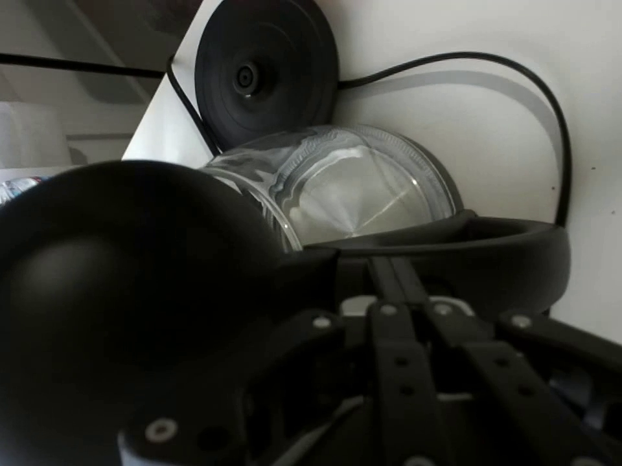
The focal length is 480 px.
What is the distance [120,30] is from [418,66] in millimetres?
1820

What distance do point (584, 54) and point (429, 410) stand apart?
0.286 metres

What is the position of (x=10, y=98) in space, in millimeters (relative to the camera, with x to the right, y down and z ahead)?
(-740, -332, 1164)

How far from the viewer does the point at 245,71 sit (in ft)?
1.341

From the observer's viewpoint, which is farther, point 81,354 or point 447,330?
point 81,354

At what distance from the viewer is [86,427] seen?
0.151m

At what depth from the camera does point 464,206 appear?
0.344 meters

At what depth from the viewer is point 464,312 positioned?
12.7 centimetres

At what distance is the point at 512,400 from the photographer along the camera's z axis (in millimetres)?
87

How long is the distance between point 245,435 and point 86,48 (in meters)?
1.989

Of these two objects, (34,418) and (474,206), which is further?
(474,206)

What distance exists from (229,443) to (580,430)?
0.194ft

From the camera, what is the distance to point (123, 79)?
171.1 cm

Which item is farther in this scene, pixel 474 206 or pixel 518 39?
pixel 474 206

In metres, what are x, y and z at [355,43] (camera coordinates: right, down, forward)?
(0.034, -0.147, 0.370)

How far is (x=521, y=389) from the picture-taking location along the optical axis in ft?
0.294

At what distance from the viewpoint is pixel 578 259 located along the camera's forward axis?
0.309 m

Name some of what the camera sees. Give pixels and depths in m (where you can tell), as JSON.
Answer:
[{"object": "lid", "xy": [94, 318], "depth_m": 0.157}, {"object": "black handle", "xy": [494, 277], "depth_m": 0.180}, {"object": "kettle", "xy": [361, 188]}]
